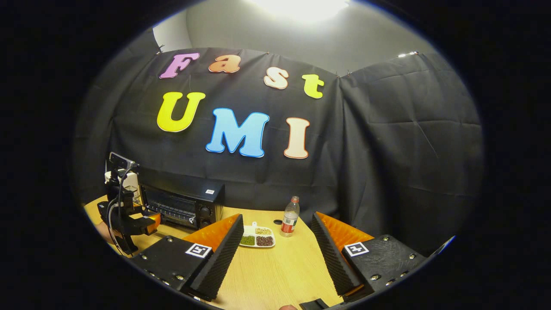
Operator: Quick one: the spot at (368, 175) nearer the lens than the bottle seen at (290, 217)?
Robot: No.
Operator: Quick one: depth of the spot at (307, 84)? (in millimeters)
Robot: 871 mm.
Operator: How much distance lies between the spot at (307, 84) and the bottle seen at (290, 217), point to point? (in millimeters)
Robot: 971 mm.
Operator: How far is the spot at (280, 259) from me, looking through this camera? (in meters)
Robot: 0.329 m.
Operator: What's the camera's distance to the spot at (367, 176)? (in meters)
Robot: 0.676 m.
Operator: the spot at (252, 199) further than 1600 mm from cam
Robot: No.
